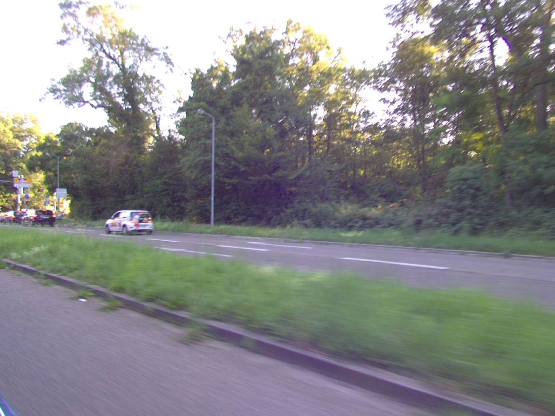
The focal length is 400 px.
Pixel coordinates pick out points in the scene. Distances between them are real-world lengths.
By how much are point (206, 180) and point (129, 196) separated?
18464mm

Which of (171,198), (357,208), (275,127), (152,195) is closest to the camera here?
(357,208)

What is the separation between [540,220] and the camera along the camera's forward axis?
1588 centimetres

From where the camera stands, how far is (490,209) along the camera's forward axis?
18.0 meters

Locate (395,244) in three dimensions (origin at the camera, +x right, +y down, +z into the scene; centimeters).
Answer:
(450, 137, 1483)

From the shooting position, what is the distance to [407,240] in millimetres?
15219

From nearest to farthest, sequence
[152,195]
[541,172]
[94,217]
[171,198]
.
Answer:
[541,172] → [171,198] → [152,195] → [94,217]

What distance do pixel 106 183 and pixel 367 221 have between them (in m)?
29.7

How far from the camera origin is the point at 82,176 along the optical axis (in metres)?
48.4

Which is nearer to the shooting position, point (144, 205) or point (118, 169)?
point (144, 205)

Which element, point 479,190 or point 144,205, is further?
point 144,205

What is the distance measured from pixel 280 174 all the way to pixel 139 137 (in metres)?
19.5

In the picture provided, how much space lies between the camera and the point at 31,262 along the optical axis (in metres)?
10.3

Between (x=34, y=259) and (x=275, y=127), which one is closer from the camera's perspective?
(x=34, y=259)

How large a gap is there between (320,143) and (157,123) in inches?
844

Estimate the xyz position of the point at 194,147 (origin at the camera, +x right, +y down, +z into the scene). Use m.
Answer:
(-5.57, -4.01, 27.33)

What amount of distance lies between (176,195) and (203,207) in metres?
3.65

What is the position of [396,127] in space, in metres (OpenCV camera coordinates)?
(10.25, -6.70, 33.31)

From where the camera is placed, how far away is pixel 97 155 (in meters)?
41.6

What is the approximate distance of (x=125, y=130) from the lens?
40.4 m

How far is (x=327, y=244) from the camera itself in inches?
662

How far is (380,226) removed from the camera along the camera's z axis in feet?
69.9

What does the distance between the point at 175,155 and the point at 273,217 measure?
1451 cm
